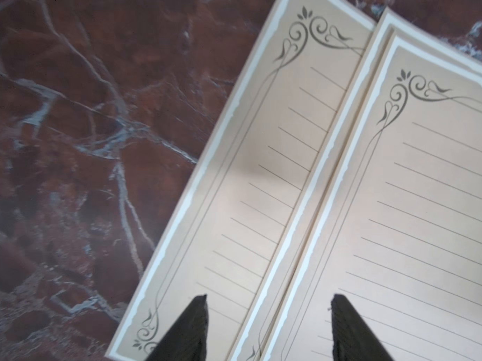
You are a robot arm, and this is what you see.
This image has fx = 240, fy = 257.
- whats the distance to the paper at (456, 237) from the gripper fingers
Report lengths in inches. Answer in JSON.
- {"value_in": 5.1}
